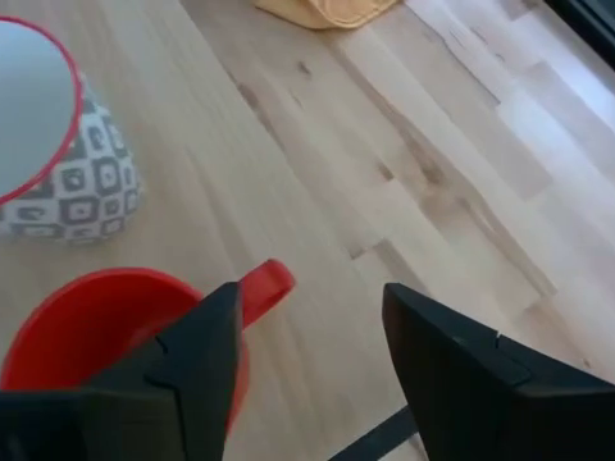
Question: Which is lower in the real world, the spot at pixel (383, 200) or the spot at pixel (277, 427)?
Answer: The spot at pixel (383, 200) is lower.

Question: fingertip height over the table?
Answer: The drop is 283 millimeters.

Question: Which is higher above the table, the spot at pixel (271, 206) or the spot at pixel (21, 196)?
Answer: The spot at pixel (21, 196) is higher.

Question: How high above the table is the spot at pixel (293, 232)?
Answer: Its height is 144 millimeters.

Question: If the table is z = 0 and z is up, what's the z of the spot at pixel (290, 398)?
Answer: Its height is 142 millimeters.

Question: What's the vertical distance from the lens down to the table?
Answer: It's 393 millimeters up.

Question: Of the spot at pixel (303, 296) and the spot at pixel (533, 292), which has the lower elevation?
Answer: It's the spot at pixel (533, 292).

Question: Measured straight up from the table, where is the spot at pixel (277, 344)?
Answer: Its height is 143 millimeters.

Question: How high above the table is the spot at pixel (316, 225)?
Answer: Its height is 144 millimeters.

